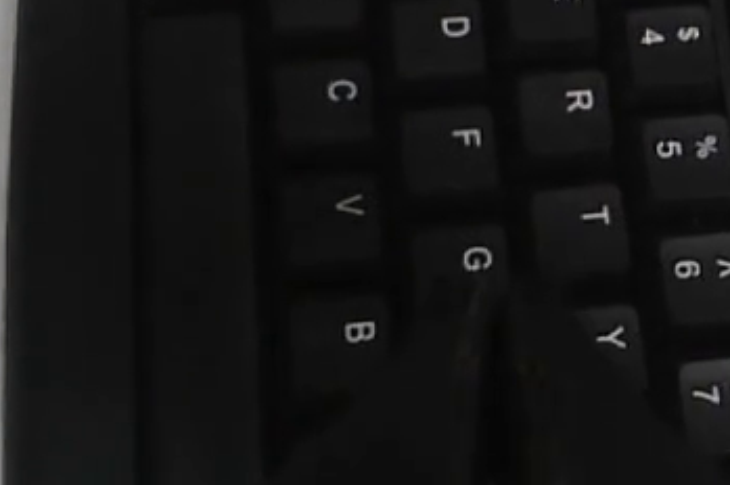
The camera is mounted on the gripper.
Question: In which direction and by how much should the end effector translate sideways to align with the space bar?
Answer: Should be 1.7 in left.

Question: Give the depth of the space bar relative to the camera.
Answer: 6.1 in.

